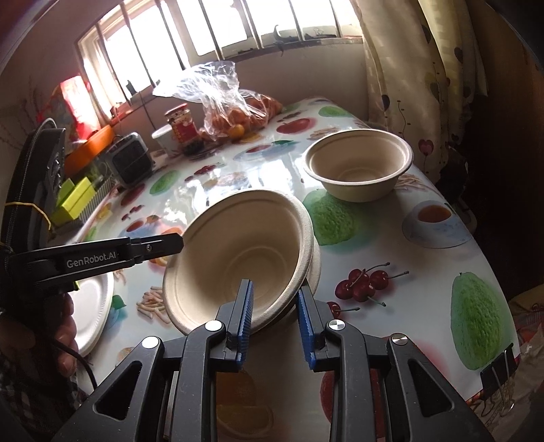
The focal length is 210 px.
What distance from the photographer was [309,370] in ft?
0.43

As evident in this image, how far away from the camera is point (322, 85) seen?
1.869ft

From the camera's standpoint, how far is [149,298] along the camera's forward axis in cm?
21.4

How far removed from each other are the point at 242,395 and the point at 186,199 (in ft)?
1.01

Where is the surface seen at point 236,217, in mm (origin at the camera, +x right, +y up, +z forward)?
(-32, 13, 187)

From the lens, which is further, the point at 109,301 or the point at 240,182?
the point at 240,182

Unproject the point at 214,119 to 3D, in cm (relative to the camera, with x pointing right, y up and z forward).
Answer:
(-14.3, 27.9, 45.8)

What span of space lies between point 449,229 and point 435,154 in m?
0.35

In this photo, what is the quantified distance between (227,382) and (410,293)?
166 mm

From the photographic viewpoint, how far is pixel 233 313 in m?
0.09

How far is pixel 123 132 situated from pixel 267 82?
2.021ft

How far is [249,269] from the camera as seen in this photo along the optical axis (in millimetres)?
183

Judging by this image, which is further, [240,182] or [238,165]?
[238,165]

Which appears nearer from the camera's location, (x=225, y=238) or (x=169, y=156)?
(x=225, y=238)

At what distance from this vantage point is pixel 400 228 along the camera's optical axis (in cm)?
18.4

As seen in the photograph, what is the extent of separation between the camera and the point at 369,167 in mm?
248

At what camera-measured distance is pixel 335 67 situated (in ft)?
1.71
